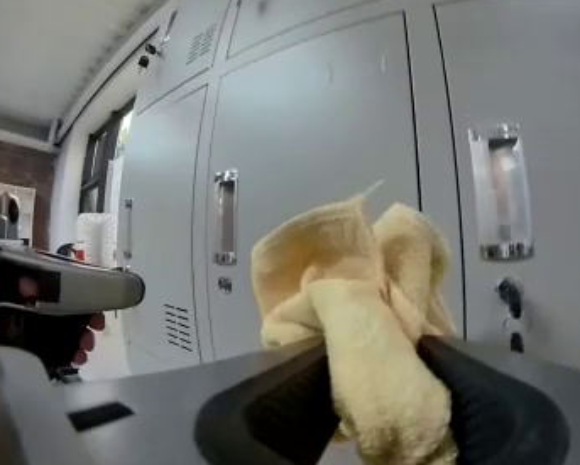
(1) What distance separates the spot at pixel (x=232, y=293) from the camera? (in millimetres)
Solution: 306 mm
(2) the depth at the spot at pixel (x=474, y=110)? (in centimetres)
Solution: 15.2 cm
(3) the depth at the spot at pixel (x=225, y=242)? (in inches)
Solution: 12.4 in
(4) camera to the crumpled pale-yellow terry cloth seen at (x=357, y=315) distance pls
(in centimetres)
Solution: 8.5 cm
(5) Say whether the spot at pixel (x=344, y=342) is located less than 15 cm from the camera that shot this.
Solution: yes
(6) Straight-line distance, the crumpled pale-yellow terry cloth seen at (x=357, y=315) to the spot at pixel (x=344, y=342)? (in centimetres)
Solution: 1.0 cm
